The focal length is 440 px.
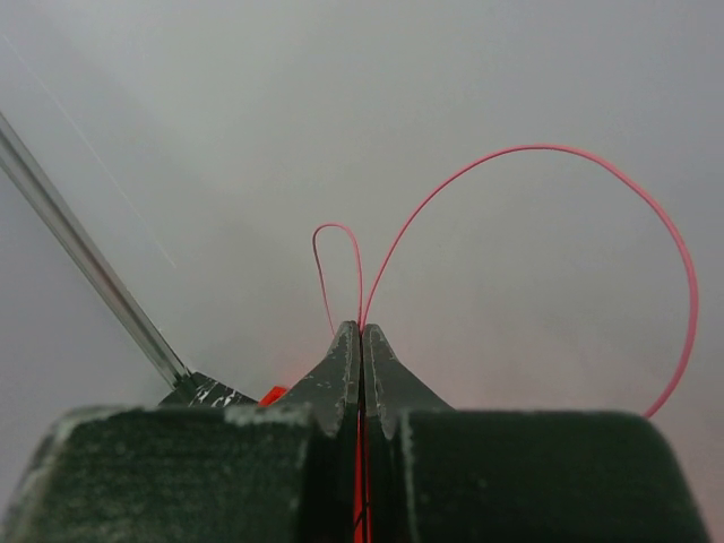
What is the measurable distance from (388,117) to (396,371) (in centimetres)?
14.6

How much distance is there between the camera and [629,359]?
0.704 feet

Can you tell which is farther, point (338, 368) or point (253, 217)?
point (253, 217)

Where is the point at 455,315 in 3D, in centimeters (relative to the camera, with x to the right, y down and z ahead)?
(5.3, 2.3, 26.6)

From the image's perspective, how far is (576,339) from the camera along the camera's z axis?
22.6 centimetres

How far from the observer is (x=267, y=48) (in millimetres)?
226

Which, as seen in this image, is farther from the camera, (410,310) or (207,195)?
(207,195)

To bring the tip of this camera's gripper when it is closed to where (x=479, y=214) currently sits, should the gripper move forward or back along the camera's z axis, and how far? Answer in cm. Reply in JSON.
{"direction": "forward", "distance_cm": 6.5}

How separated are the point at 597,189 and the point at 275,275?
25.3 cm

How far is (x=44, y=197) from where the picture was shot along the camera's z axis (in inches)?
22.02

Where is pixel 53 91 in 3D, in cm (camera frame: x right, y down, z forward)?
(-28.1, -16.7, 39.4)

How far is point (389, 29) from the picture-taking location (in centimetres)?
18.4

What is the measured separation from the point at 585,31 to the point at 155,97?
0.909ft

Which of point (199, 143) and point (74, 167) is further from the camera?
point (74, 167)

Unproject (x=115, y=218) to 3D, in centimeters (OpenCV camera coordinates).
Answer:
(-28.2, -6.5, 49.5)

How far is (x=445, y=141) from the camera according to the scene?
20.1 cm

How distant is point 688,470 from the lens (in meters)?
0.236

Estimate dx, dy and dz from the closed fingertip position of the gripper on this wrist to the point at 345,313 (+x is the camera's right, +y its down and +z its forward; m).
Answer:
(-0.014, 0.009, 0.187)

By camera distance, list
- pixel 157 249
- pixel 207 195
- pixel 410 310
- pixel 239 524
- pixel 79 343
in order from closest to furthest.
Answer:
pixel 239 524
pixel 410 310
pixel 207 195
pixel 157 249
pixel 79 343

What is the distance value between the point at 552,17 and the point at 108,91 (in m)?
0.330

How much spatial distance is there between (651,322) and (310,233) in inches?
7.92

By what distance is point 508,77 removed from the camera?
168mm

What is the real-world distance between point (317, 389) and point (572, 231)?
0.148m

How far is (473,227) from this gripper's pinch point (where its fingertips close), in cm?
10.0

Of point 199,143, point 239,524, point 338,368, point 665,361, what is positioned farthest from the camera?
point 199,143

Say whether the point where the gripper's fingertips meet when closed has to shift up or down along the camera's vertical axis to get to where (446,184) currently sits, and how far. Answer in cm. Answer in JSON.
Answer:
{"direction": "up", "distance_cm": 6.3}

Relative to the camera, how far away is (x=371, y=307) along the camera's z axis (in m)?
0.311
